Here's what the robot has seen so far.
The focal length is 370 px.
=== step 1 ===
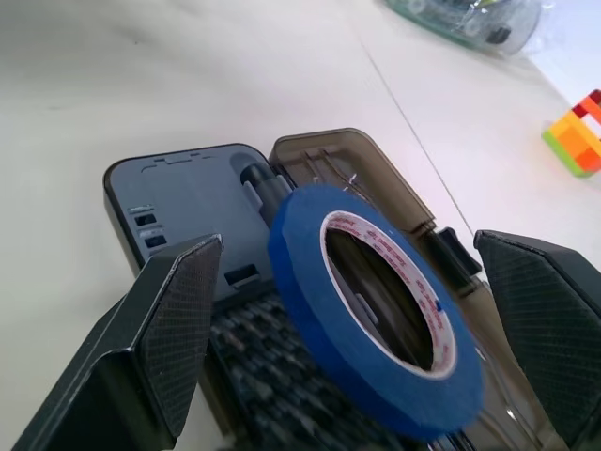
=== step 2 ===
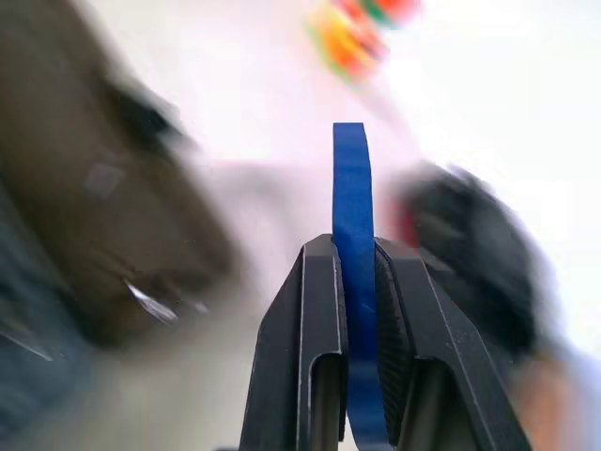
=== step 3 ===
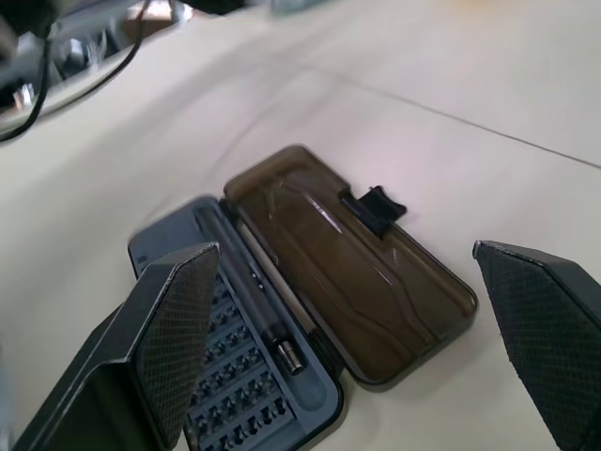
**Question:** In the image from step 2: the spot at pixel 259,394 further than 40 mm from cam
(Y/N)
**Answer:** Y.

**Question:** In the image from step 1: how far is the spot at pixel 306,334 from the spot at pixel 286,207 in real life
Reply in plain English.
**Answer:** It's about 52 mm.

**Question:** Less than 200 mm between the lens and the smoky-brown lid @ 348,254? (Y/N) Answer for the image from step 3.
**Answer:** N.

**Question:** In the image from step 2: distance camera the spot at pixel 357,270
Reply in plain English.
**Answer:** It's roughly 84 mm from the lens.

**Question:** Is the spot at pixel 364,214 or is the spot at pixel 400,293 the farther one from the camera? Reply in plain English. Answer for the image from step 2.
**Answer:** the spot at pixel 364,214

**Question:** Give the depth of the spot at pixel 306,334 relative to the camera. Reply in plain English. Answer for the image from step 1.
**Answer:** 118 mm from the camera.

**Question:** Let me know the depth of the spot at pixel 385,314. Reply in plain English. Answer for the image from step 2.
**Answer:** 70 mm or so.

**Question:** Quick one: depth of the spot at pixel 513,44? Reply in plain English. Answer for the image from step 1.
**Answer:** 571 mm.

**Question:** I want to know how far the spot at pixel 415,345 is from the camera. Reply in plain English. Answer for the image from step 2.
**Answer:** Looks like 59 mm.

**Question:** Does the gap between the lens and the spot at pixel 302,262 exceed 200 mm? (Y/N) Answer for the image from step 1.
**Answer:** N.

